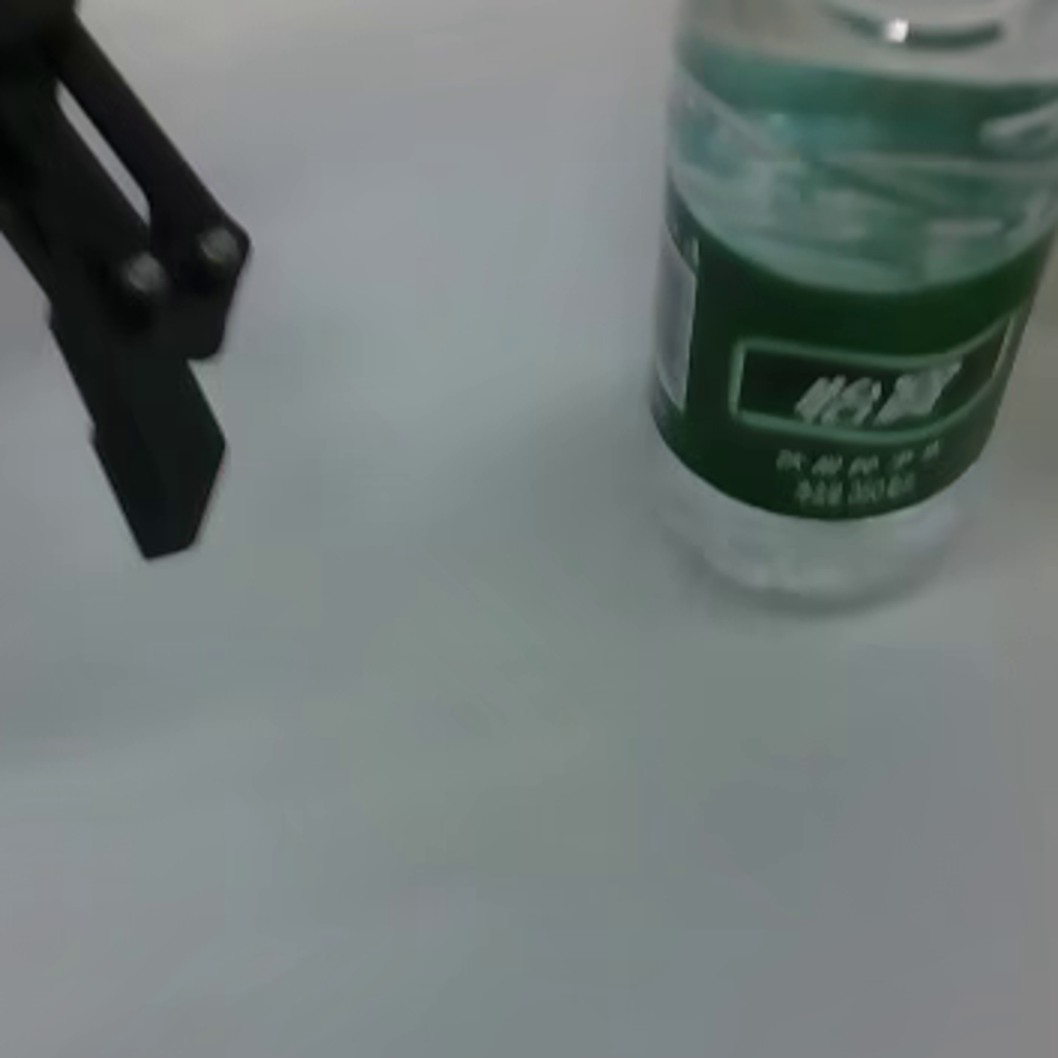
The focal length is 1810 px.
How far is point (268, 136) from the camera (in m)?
0.402
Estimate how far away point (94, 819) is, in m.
0.308
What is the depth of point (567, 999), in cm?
28.6
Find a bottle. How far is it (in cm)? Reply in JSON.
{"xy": [879, 127], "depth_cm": 24.2}
